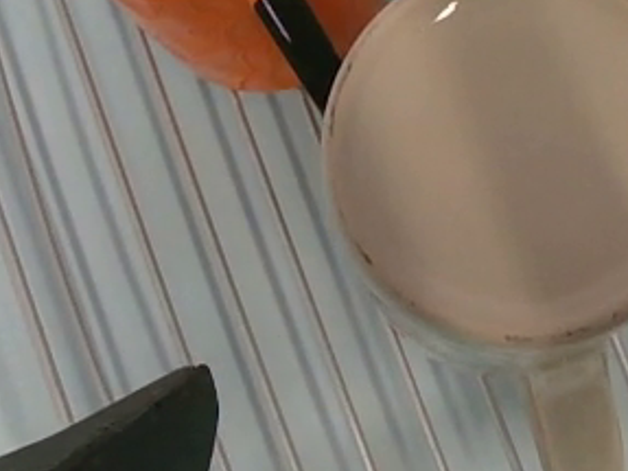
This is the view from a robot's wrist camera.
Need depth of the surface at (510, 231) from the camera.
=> Around 14.9 cm.
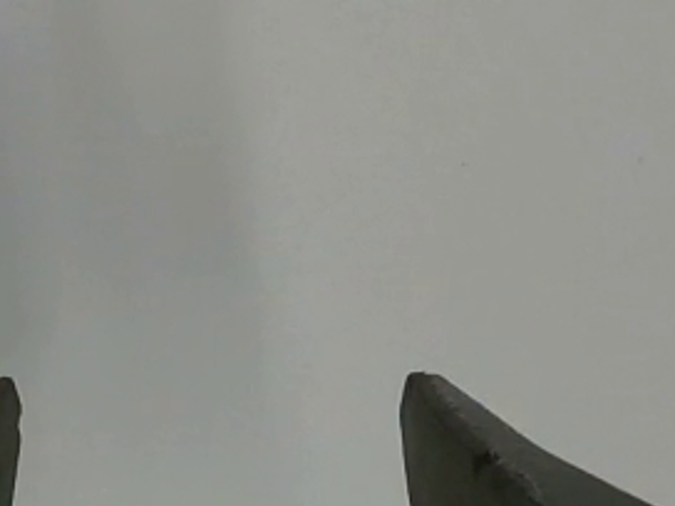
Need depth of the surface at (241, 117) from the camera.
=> Around 28.0 cm.
